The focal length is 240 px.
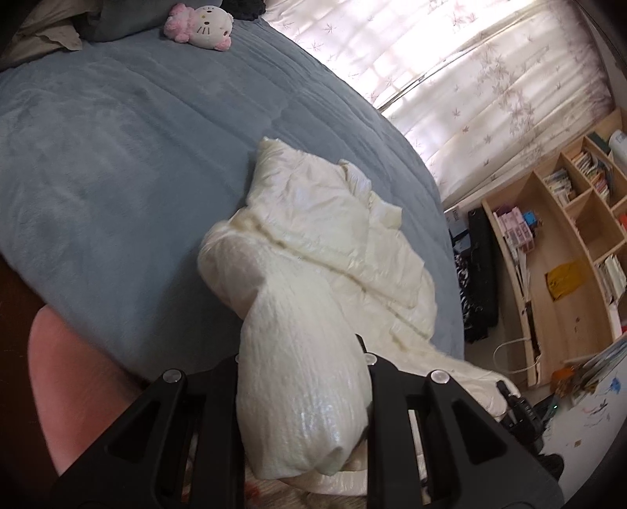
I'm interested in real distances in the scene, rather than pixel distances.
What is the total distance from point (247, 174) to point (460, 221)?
1926mm

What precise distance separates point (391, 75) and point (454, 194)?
1.090 metres

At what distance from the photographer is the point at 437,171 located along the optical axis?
166.8 centimetres

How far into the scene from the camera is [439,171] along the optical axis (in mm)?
1660

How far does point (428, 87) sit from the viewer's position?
1.309m

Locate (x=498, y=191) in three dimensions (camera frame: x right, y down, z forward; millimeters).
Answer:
(1525, -522, 1463)

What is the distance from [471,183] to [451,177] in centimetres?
18.8

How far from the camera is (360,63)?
54.49 inches

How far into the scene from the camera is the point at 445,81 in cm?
121.4

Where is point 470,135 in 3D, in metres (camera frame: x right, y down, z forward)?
(1.224, -0.921, 1.378)

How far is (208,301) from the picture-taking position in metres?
0.318

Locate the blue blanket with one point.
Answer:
(117, 156)

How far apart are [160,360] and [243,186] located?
0.344 metres

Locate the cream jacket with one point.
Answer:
[333,250]

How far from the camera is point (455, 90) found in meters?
1.222

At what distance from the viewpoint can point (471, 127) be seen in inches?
52.59
